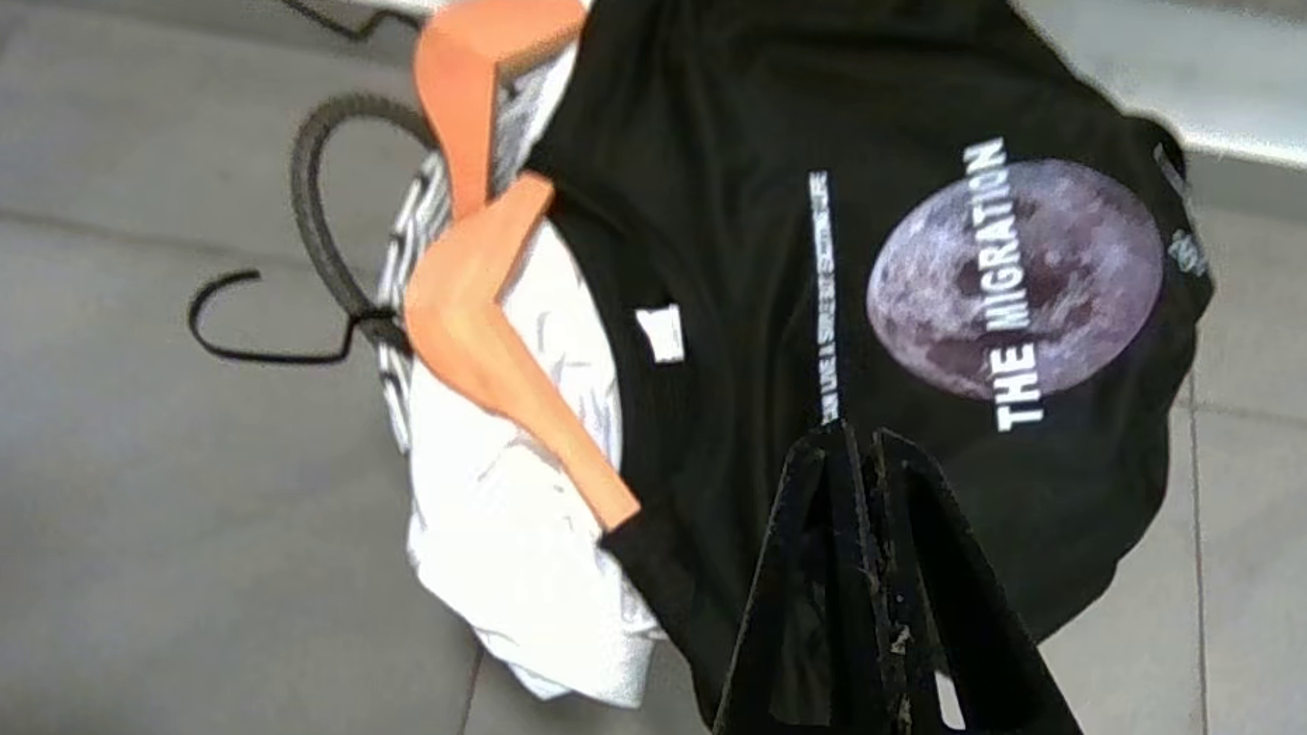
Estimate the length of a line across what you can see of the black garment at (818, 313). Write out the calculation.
Actual size ~ 27.5 cm
Edges: (614, 354), (1194, 238)
Apparent size = sqrt((1194 - 614)**2 + (354 - 238)**2) = 591 px
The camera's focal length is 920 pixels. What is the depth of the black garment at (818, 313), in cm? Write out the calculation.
Distance from the camera = focal length * actual size / apparent size = 920 * 27.5 / 591 = 42.8 cm
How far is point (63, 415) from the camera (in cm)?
76.8
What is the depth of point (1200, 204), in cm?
94.9
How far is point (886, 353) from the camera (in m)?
0.431
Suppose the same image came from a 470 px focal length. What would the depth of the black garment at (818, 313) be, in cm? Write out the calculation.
Distance from the camera = focal length * actual size / apparent size = 470 * 27.5 / 591 = 21.9 cm
